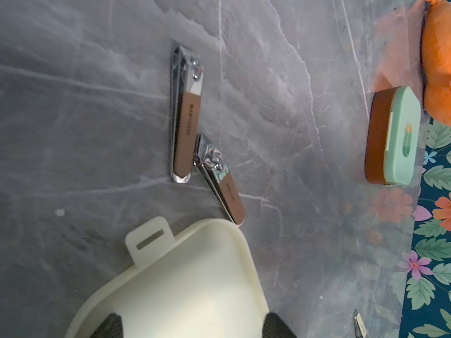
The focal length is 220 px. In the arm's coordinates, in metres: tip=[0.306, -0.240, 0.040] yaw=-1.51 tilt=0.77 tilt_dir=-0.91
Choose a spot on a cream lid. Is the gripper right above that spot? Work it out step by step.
Cream lid: pixel (181, 290)
Spot straight below the gripper: (164, 299)
Error right in the picture ≈ 0.010 m
Error up in the picture ≈ 0.001 m
Picture right, in the arm's axes = (cos(yaw), sin(yaw)) = (cos(-1.51), sin(-1.51)) = (0.061, -0.998)
Picture up, in the arm's axes = (-sin(yaw), cos(yaw)) = (0.998, 0.061)
Move = error right × picture right + error up × picture up = 0.010 × (0.061, -0.998) + 0.001 × (0.998, 0.061) = (0.002, -0.010) m
New position = tip + move = (0.306, -0.240) + (0.002, -0.010) = (0.308, -0.250) m
Distance to move = √(0.002² + (-0.010)²) = 0.010 m
Lined up (within 0.02 m)? 0.010 < 0.02, so yes
